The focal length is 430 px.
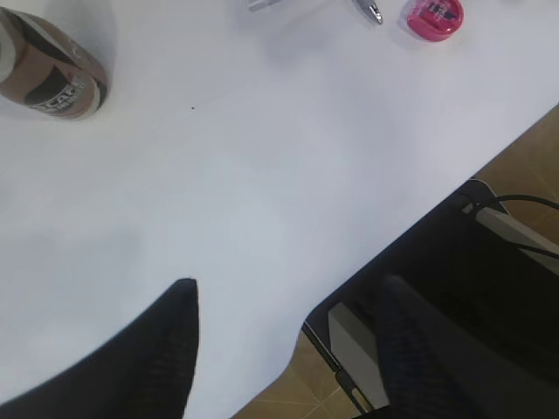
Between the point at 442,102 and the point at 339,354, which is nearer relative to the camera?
the point at 442,102

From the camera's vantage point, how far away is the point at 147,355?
79mm

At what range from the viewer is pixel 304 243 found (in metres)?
0.363

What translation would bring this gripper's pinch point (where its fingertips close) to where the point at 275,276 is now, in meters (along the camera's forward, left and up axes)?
(0.242, 0.006, -0.037)

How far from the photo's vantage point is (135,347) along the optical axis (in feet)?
0.269

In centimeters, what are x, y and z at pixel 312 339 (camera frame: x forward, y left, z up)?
(103.3, -7.7, -34.5)

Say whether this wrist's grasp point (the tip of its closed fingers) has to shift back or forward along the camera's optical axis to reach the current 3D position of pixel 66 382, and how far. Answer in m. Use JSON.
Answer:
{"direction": "back", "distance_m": 0.050}

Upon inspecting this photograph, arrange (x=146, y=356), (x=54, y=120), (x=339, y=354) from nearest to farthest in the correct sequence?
(x=146, y=356) → (x=54, y=120) → (x=339, y=354)

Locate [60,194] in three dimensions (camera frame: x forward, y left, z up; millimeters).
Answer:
(355, 180, 1)

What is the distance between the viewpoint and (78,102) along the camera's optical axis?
1.031 ft

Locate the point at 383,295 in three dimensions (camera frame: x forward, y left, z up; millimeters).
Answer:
(109, -26, -25)

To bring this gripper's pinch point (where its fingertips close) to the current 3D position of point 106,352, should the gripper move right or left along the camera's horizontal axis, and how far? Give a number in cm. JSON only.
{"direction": "left", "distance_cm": 3.5}

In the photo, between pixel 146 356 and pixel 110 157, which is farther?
pixel 110 157

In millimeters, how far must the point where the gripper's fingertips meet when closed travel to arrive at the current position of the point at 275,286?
246

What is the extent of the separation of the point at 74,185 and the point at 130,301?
0.106m

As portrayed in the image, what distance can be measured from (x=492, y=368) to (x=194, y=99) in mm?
324

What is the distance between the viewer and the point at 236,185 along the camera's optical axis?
1.185 feet

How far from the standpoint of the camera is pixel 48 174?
0.355 m

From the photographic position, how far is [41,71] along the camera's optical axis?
0.263 metres

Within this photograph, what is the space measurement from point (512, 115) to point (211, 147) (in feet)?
0.845

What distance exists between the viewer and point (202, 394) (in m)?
0.361

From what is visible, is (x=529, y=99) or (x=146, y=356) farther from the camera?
(x=529, y=99)

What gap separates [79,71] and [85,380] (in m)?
0.275

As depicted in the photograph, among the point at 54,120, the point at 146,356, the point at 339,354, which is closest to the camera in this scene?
the point at 146,356

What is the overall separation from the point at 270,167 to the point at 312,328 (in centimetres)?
67.6

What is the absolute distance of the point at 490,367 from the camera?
0.248 ft

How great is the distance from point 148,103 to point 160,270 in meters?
0.139
